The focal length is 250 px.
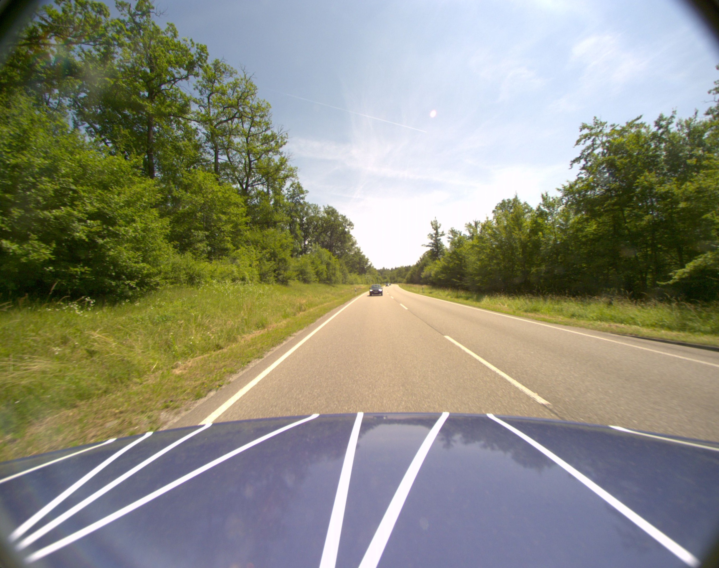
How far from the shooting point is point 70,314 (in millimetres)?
7072

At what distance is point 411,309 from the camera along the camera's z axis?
16.0m

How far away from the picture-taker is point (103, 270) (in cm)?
777

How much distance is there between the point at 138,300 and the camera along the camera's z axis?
9565 mm

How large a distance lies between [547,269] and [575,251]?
93.2 inches

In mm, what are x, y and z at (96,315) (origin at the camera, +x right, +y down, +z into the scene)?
(-7729, 841, 7396)

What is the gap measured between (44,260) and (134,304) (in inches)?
132

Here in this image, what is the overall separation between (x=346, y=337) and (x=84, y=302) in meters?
8.44

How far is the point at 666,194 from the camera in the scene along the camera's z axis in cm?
1309

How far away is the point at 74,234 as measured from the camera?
716 centimetres

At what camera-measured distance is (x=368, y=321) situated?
11265mm

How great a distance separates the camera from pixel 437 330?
28.9 feet

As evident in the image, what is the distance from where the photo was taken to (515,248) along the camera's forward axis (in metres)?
22.9

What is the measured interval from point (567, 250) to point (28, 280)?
95.1 feet

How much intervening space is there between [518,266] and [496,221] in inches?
197

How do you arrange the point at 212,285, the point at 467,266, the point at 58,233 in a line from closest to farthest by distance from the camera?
the point at 58,233 < the point at 212,285 < the point at 467,266

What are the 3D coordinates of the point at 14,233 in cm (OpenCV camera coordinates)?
(-844, -129, 614)

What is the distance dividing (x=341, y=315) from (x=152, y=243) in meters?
8.58

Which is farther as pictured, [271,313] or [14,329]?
[271,313]

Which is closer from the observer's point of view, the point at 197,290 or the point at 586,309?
the point at 586,309

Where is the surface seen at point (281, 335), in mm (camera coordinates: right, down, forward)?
(-2677, 1641, 8511)

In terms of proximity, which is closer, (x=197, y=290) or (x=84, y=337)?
(x=84, y=337)

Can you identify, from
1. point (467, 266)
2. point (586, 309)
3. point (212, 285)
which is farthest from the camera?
point (467, 266)
